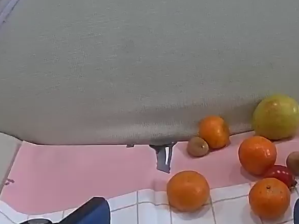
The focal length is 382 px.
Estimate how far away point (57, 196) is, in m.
0.45
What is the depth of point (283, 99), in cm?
51.4
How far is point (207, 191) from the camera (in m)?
0.42
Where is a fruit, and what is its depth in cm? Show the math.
Location: (258, 155)
Opposite edges: (242, 141), (269, 168)
Span in the image = √((269 − 242)² + (168 − 141)²) = 38 px
Real span ≈ 4.5 cm
Distance from the camera = focal length × real span ÷ span in the image = 382 × 4.5 ÷ 38 = 45.2 cm
